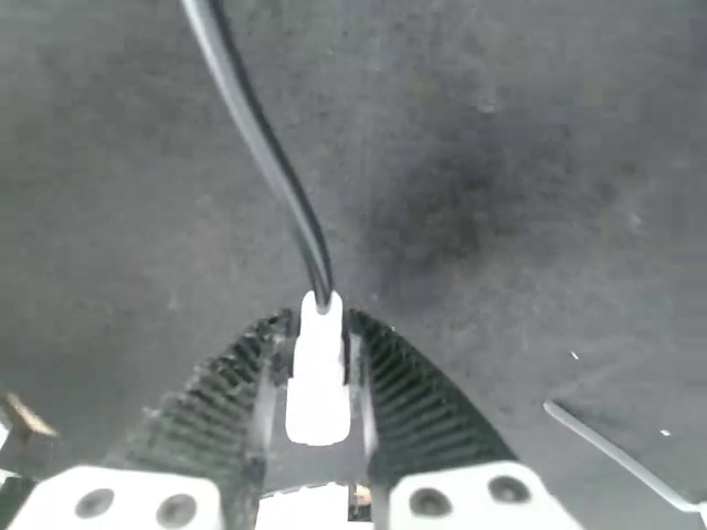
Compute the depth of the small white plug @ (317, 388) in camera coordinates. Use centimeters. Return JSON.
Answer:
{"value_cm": 11.8}
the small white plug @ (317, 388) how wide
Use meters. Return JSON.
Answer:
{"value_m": 0.013}
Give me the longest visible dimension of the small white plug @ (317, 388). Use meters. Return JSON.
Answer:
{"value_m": 0.032}
